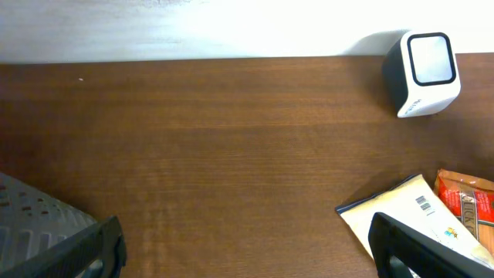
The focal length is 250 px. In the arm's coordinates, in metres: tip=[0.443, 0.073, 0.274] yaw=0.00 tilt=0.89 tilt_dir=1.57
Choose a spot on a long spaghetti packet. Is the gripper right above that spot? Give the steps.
Long spaghetti packet: pixel (464, 191)
Spot straight below the gripper: (244, 248)
Gap right in the picture: about 0.319 m
Gap up in the picture: about 0.078 m
Picture right, in the arm's axes = (cos(yaw), sin(yaw)) = (cos(0.00), sin(0.00)) = (1.000, 0.000)
Picture up, in the arm's axes = (-sin(yaw), cos(yaw)) = (0.000, 1.000)
Move = gap right * picture right + gap up * picture up = 0.319 * (1.000, 0.000) + 0.078 * (0.000, 1.000) = (0.319, 0.078) m
New position = tip + move = (0.443, 0.073) + (0.319, 0.078) = (0.762, 0.151) m
Distance to move = sqrt(0.319^2 + 0.078^2) = 0.328 m
Lined up (within 0.02 m)? 0.328 >= 0.02, so no
